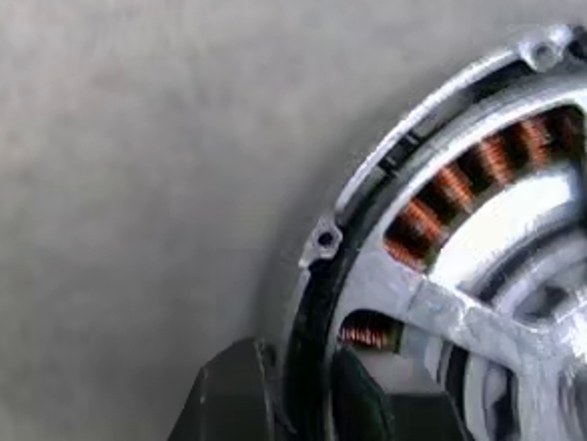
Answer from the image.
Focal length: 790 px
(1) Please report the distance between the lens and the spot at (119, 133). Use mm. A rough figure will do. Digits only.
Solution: 105
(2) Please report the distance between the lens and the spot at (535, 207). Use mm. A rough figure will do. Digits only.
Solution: 105
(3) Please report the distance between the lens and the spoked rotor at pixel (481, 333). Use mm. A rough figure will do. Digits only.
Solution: 102
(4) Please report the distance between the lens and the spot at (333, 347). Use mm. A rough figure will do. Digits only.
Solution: 100
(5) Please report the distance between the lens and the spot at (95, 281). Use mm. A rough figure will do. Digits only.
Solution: 103
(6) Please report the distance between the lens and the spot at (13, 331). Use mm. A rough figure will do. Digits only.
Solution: 98
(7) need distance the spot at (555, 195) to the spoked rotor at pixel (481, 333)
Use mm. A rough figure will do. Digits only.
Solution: 20
